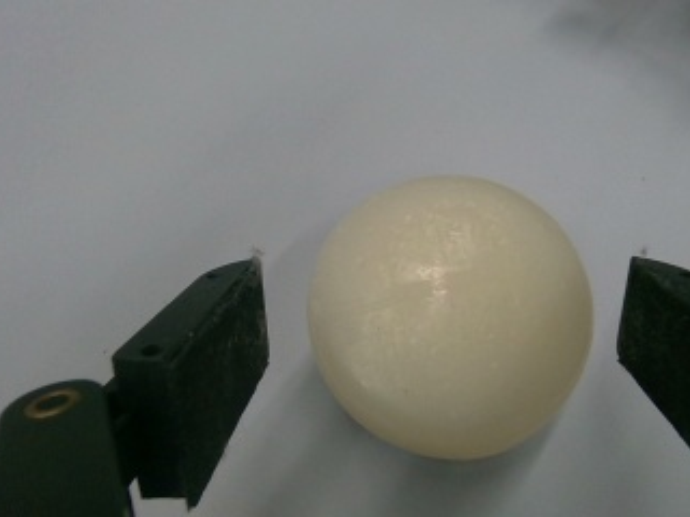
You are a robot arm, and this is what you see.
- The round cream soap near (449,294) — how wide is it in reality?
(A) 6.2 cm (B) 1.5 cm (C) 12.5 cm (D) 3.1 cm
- A
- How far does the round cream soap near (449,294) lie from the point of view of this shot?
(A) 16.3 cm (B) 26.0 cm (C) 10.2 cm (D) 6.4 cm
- C
